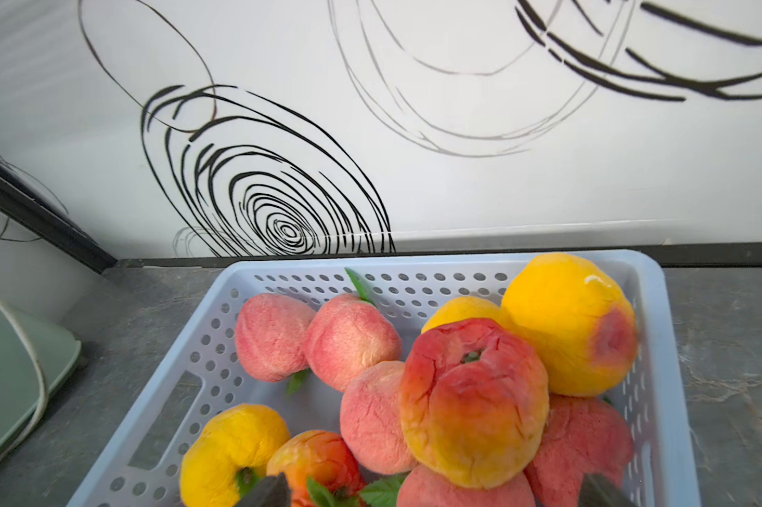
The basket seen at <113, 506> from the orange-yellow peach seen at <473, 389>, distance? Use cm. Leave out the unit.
26.9
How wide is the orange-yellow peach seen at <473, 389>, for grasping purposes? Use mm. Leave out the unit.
63
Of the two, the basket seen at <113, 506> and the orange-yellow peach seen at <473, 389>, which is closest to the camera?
orange-yellow peach
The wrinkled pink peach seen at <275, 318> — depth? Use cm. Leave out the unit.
28.3
